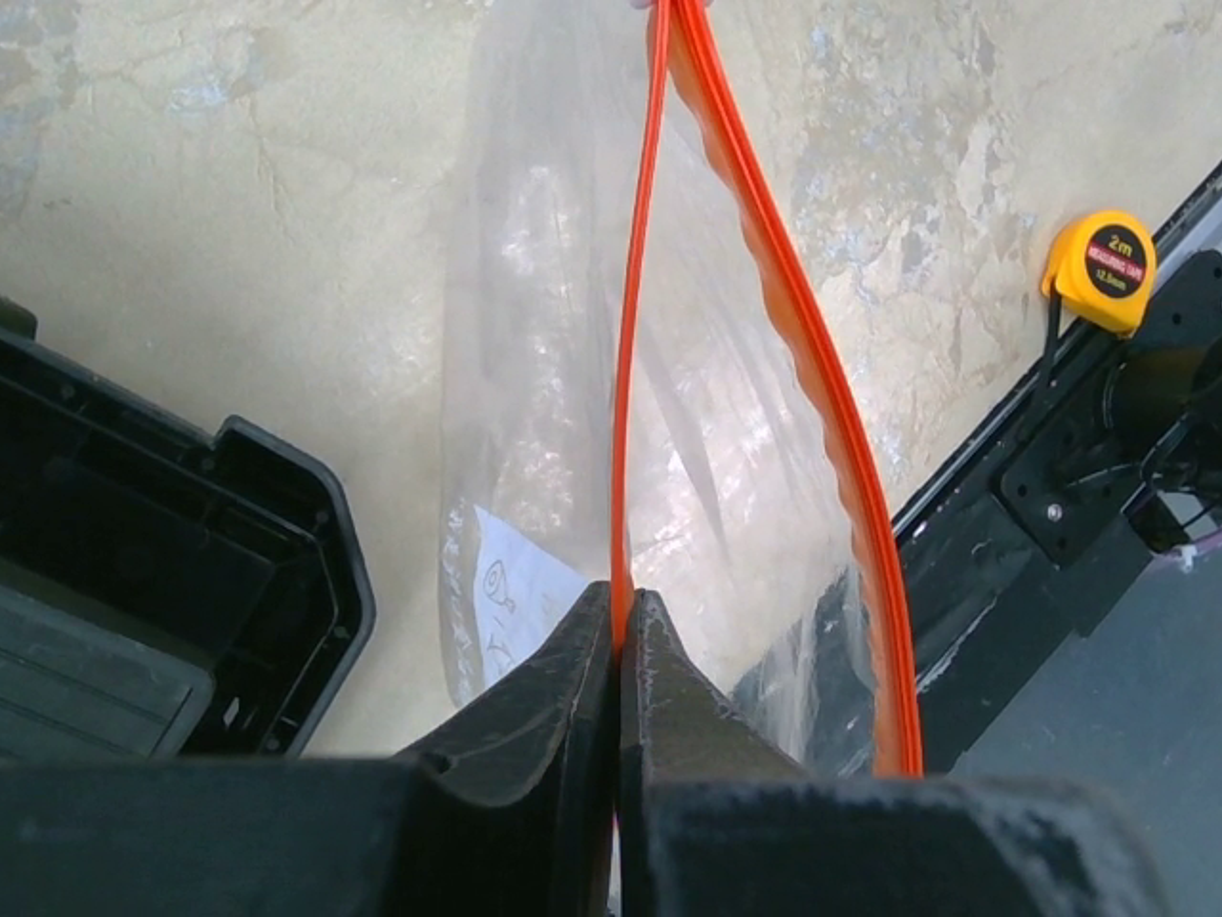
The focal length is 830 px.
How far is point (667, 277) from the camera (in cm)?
39.3
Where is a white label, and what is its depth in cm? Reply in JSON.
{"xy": [524, 583], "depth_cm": 37.9}
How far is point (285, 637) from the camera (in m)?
0.30
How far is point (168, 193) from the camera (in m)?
0.33
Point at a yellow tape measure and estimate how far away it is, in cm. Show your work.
Position in the image: (1104, 256)
Edge pixels: (1086, 319), (1119, 213)
Span in the image = √((1119 − 1086)² + (319 − 213)²) = 111 px
Actual span ≈ 5.9 cm
Depth = focal length × actual span ÷ span in the image = 830 × 5.9 ÷ 111 = 44.1 cm
